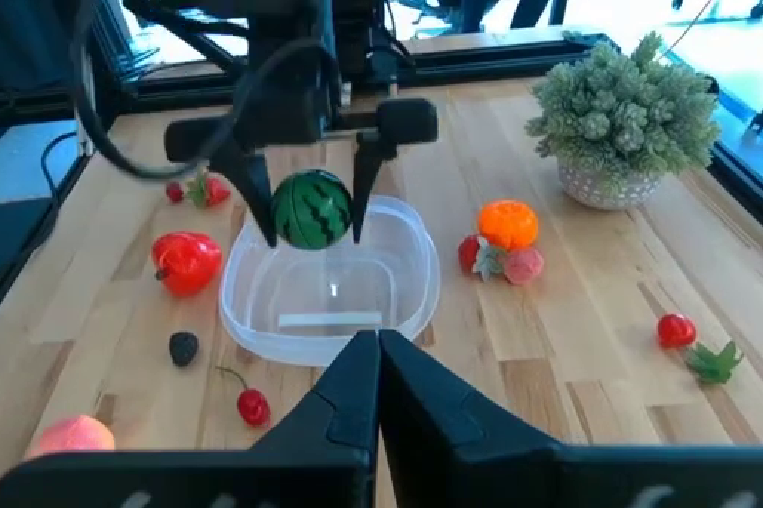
Query: Leave the leftmost of the two items and take the other. Which one gets taken, the dark berry near (184, 342) or the green striped melon ball near (313, 197)? Format: JSON
Result: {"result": "the green striped melon ball"}
Query: If my eyes are on the orange near (507, 215) and I'm where the camera is, should I glance right or left to spot the dark berry near (184, 342)? Format: JSON
Result: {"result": "left"}
Query: Cutting away the image from the bottom up, is the dark berry near (184, 342) gone before the green striped melon ball near (313, 197)? Format: JSON
Result: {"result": "yes"}
Query: To reach the green striped melon ball near (313, 197) starting at the orange near (507, 215), which would be the wrong way to move in the image, right or left? Format: JSON
Result: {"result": "right"}
Query: If the picture were mirrored top-to-bottom, would the green striped melon ball near (313, 197) then sit nearer the top edge than the dark berry near (184, 342)? Format: JSON
Result: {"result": "no"}
